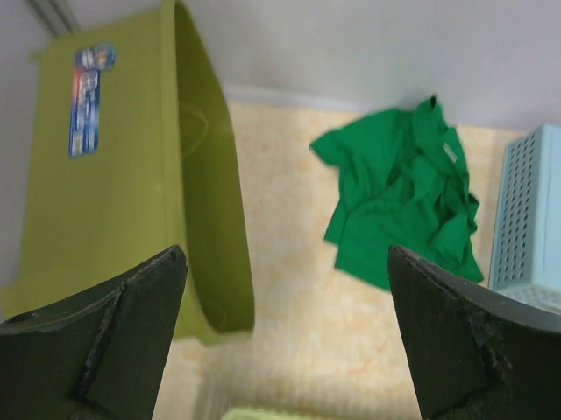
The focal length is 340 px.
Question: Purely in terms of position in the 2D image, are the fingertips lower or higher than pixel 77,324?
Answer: Higher

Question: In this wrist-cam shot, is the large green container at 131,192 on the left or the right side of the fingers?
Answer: left

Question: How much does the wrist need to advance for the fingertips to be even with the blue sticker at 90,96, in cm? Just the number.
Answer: 20.7

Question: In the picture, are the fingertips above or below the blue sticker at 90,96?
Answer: Below

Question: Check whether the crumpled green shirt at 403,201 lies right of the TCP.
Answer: Yes

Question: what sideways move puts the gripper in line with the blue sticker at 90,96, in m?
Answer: 0.188 to the left

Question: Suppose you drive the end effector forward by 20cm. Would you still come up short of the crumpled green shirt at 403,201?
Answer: Yes

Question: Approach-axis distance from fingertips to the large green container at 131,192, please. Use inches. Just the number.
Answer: 4.2

